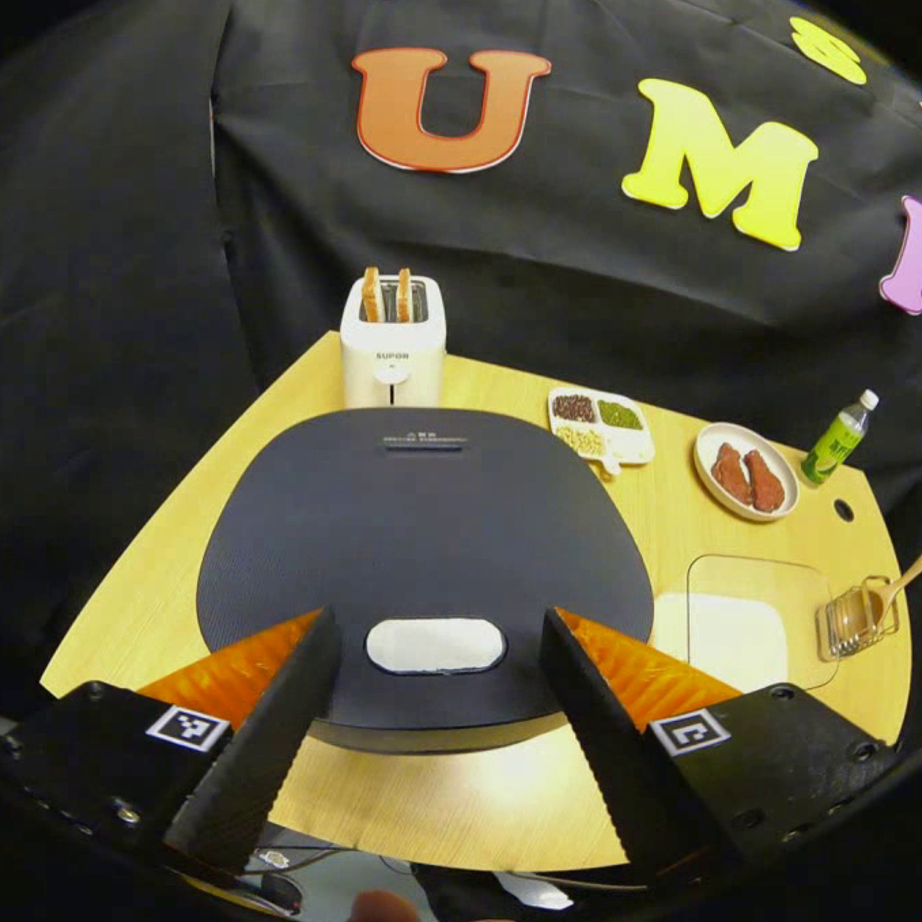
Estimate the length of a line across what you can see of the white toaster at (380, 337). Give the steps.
Physical span ≈ 11.0 cm
Edges: (340, 337), (446, 337)
Span in pixels = 446 - 340 = 106 px
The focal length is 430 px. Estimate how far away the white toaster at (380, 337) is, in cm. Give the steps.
Distance = focal length * physical span / span in pixels = 430 * 11.0 / 106 = 44.6 cm
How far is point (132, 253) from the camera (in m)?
0.49
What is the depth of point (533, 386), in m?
0.65
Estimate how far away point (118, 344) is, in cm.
55.5
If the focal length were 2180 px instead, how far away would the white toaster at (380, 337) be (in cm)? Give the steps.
Distance = focal length * physical span / span in pixels = 2180 * 11.0 / 106 = 226.2 cm
